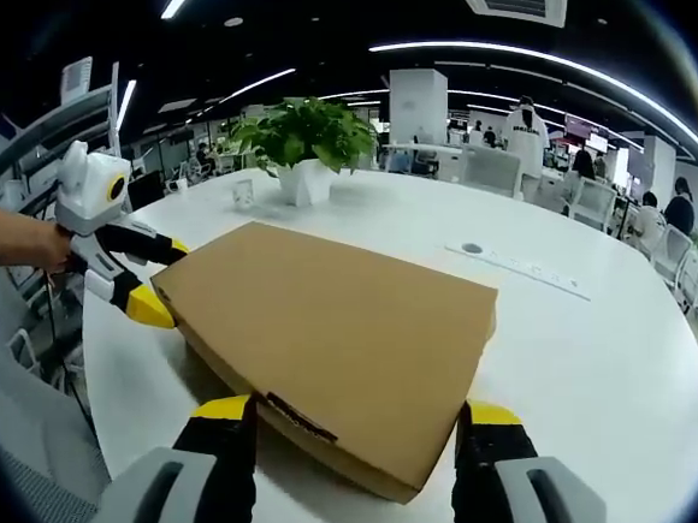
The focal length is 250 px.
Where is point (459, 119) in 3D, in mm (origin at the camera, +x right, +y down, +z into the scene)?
(2817, -3775, 5451)

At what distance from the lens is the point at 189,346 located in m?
0.245

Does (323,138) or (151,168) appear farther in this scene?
(151,168)

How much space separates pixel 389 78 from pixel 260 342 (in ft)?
19.719

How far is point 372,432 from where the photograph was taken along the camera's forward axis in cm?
8.3

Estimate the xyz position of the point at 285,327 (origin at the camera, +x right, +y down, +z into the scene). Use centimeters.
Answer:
(-3.6, 3.8, 13.9)

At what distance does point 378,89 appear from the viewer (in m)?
4.959

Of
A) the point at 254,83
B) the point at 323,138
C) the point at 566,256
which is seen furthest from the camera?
the point at 254,83

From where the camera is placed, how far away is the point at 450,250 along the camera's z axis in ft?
1.396

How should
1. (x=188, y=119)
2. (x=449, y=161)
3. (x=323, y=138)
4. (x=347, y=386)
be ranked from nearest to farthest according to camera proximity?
(x=347, y=386) → (x=323, y=138) → (x=449, y=161) → (x=188, y=119)

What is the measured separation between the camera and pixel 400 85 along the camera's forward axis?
433.5 centimetres

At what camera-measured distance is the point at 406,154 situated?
3.932 metres

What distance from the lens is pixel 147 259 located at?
223 mm

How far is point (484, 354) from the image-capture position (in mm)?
225

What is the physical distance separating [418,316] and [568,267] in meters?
0.462

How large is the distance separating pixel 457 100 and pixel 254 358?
7.208m

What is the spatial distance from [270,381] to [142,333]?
296 millimetres

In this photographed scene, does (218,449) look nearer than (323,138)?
Yes

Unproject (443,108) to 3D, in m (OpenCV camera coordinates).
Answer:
(1.977, -3.320, 4.468)

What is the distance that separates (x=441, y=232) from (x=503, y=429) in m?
0.466

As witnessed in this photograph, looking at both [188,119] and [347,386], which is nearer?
[347,386]

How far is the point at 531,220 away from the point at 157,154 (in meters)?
7.339

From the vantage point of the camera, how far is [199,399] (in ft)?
0.607
